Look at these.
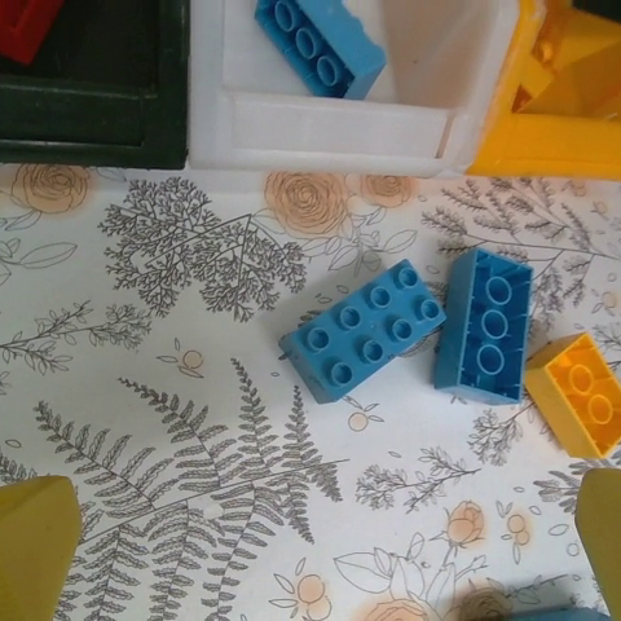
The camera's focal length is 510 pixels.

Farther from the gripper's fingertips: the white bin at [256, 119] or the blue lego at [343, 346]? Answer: The white bin.
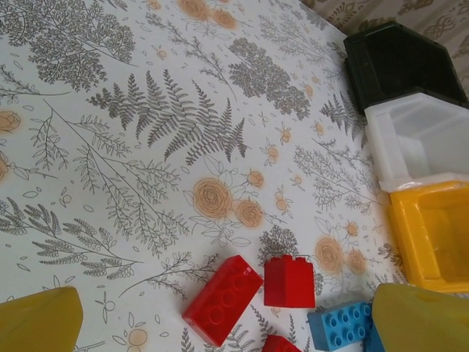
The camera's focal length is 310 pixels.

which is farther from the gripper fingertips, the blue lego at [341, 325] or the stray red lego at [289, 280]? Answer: The blue lego.
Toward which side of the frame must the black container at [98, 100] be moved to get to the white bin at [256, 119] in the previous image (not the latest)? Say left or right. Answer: Right.
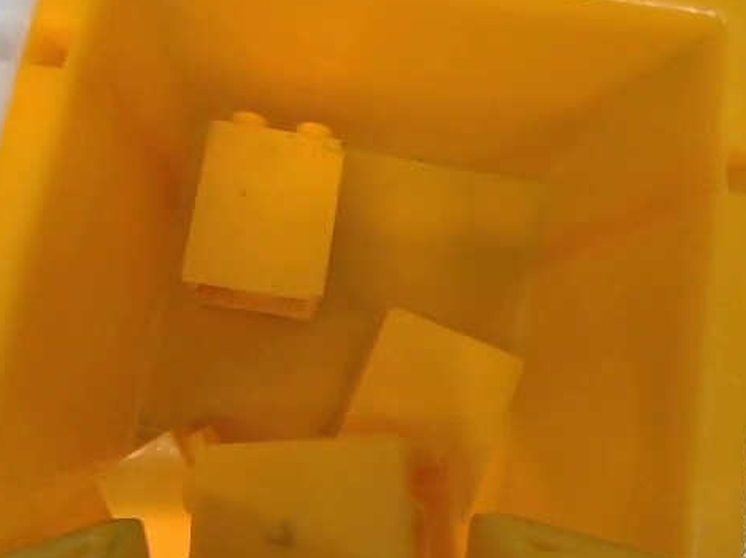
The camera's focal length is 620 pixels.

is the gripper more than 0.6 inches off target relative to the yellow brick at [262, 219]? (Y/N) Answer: Y.
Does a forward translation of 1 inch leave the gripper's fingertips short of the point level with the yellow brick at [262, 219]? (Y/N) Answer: Y.
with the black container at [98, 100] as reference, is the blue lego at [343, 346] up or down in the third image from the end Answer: Down.
